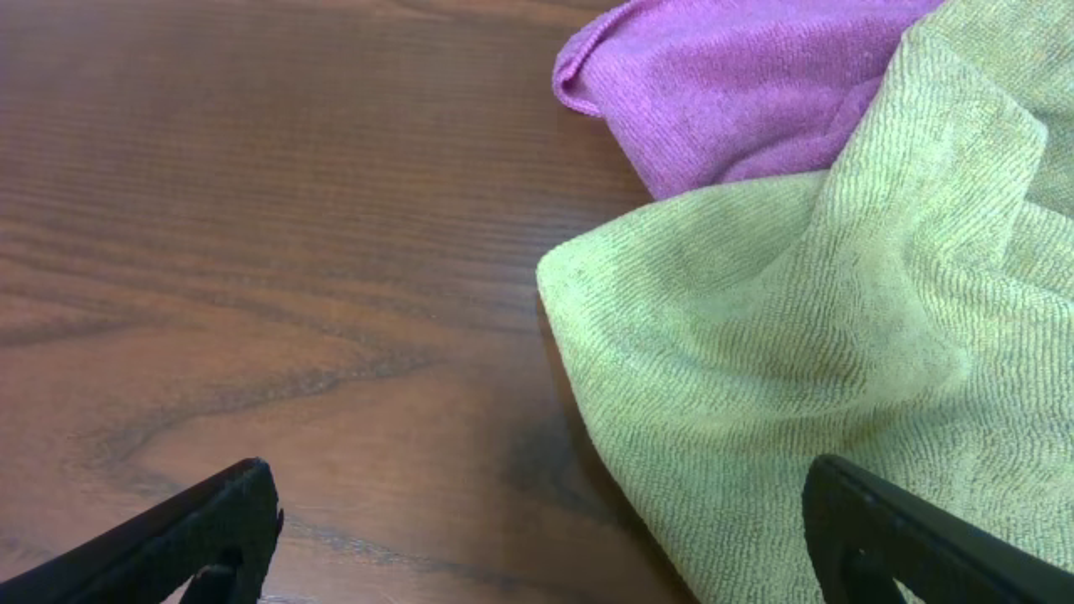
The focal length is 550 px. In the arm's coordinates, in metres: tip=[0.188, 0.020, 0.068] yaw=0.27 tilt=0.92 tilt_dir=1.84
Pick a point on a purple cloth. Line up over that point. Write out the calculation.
Purple cloth: pixel (729, 84)
Going straight down, the gripper lands at: (531, 539)
Gap right in the picture ≈ 0.077 m
Gap up in the picture ≈ 0.165 m
Picture right, in the arm's axes = (cos(yaw), sin(yaw)) = (cos(0.27), sin(0.27)) = (0.964, 0.267)
Picture up, in the arm's axes = (-sin(yaw), cos(yaw)) = (-0.267, 0.964)
Move = gap right * picture right + gap up * picture up = 0.077 * (0.964, 0.267) + 0.165 * (-0.267, 0.964) = (0.030, 0.180) m
Target = tip + move = (0.188, 0.020) + (0.030, 0.180) = (0.218, 0.200) m
Distance to move = sqrt(0.030^2 + 0.180^2) = 0.182 m
Lined up to begin with (within 0.02 m)? 0.182 >= 0.02, so no
